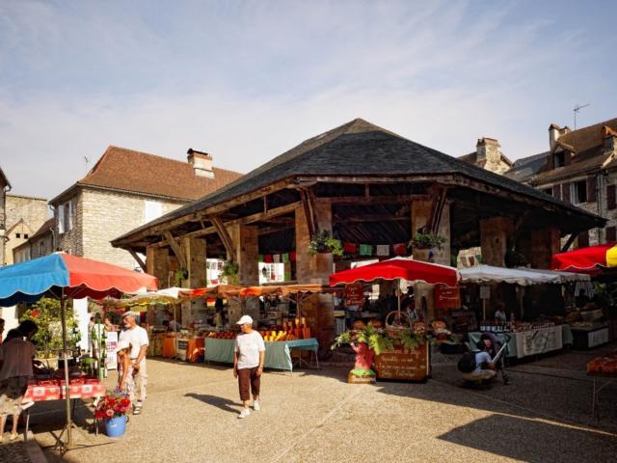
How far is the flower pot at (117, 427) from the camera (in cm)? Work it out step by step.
Endpoints: (104, 426), (126, 426)
Real size ~ 27.6 cm
Size in pixels = 126 - 104 = 22 px
Focal length ~ 510 px
Distance = focal length * real size / size in pixels = 510 * 27.6 / 22 = 639.8 cm
